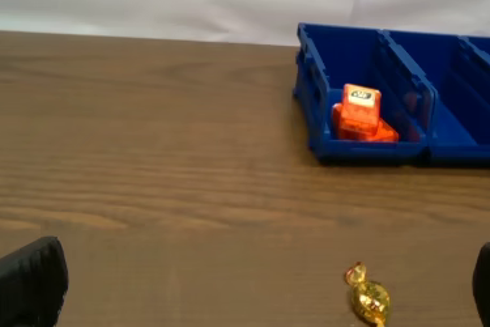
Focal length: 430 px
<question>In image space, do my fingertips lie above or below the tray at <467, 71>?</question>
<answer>below</answer>
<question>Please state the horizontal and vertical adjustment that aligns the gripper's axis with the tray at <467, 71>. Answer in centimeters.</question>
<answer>right: 20.6 centimeters, then down: 9.8 centimeters</answer>
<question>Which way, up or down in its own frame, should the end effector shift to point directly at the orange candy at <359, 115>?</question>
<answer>down</answer>
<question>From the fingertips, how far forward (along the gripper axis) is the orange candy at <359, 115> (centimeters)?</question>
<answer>28.5 centimeters</answer>
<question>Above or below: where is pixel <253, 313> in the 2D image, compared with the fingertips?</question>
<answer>below</answer>
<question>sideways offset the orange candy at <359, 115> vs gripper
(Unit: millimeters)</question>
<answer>right: 73 millimeters</answer>
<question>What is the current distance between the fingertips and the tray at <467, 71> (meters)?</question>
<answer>0.449 meters</answer>
